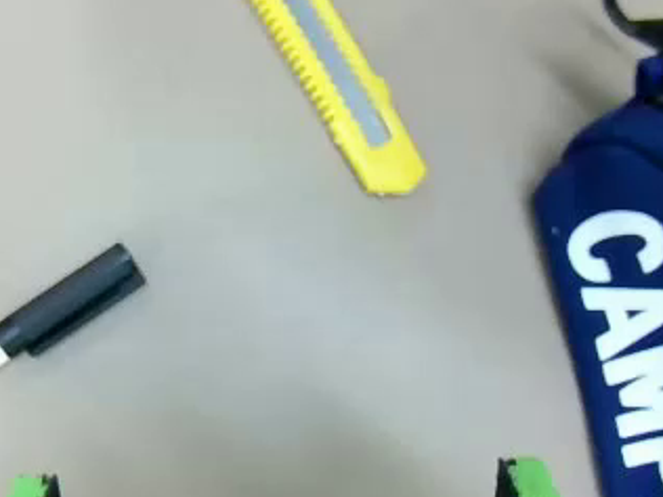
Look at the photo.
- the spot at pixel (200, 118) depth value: 25.4 cm.
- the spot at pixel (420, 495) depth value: 25.2 cm.
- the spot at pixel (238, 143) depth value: 25.6 cm.
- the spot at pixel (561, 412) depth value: 26.8 cm.
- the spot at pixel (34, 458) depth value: 22.4 cm.
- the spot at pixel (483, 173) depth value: 27.5 cm.
